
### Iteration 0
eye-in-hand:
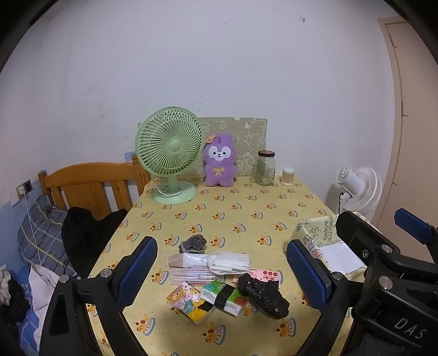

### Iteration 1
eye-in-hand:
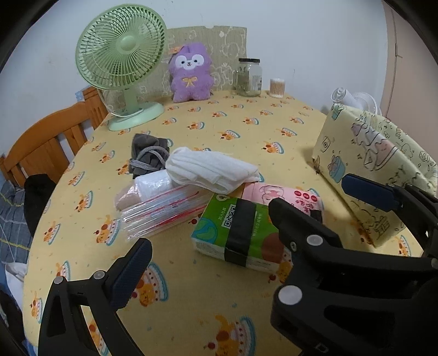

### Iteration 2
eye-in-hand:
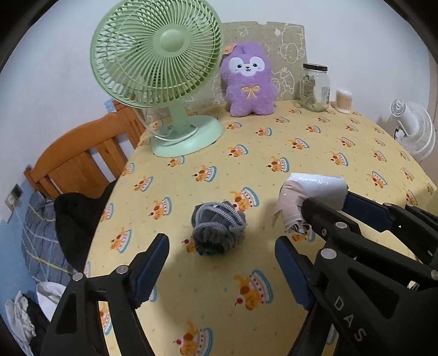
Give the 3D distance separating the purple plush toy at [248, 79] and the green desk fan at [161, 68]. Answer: 247mm
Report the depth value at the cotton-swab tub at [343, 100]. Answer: 351mm
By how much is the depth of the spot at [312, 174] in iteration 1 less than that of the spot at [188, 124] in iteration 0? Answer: 255mm
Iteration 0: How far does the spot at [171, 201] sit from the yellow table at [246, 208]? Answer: 260mm
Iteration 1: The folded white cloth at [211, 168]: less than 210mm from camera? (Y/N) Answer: Y
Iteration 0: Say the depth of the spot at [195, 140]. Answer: 497mm
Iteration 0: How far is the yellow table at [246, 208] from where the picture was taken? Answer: 547mm
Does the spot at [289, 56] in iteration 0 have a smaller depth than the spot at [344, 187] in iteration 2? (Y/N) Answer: N
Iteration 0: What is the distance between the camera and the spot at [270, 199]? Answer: 597mm
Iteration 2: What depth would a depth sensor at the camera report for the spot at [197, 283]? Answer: 151mm
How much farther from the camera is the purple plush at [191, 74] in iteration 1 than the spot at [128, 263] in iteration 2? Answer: 244mm
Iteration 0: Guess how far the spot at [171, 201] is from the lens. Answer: 577mm
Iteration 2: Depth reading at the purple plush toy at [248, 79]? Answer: 342mm
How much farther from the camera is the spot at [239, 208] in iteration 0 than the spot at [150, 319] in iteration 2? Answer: 423mm
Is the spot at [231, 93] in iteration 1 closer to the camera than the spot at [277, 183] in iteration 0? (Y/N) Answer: Y
